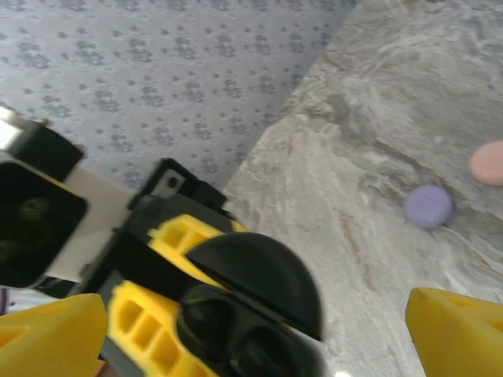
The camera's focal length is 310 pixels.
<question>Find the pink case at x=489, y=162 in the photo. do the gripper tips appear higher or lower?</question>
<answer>lower</answer>
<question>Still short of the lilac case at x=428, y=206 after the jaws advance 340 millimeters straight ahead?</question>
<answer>nope</answer>
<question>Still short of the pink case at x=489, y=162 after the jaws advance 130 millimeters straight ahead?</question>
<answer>yep</answer>
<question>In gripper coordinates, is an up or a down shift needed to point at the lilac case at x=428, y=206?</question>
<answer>down</answer>
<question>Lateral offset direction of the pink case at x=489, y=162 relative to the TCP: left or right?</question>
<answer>right</answer>
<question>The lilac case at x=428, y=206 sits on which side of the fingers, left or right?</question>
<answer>right</answer>
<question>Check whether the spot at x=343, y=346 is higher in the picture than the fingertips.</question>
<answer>nope</answer>
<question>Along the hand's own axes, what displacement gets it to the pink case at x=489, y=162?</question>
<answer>244 millimeters to the right, then 37 millimeters down, then 225 millimeters forward</answer>
